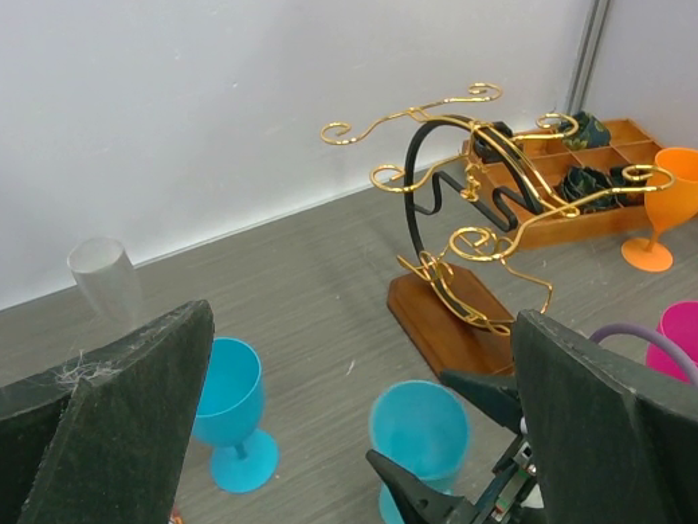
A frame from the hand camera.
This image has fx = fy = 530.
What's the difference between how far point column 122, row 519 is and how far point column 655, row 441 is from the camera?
2.3 cm
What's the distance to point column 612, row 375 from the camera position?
9.3 cm
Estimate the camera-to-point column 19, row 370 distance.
69.1 cm
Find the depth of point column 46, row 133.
67.3 cm
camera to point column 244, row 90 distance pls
76.1 cm
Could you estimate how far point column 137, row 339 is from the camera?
11.4 cm
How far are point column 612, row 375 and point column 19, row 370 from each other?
77.2 cm
